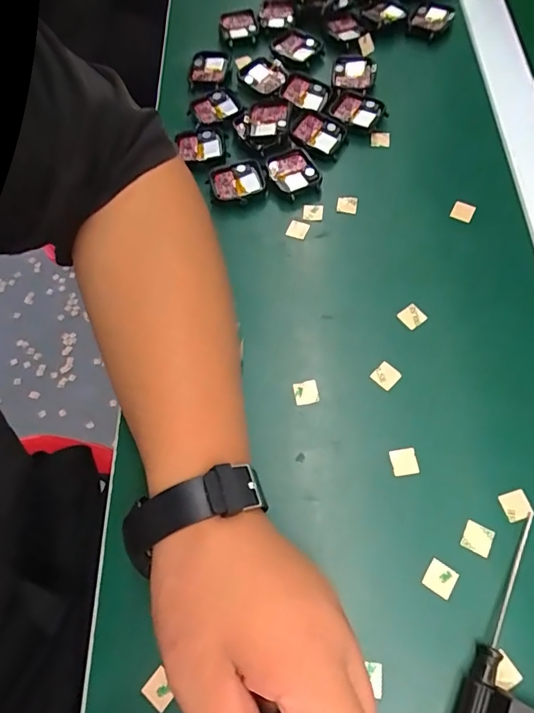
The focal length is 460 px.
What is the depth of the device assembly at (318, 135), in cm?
38.2
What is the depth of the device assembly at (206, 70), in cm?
42.9
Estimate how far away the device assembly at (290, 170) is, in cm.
37.3
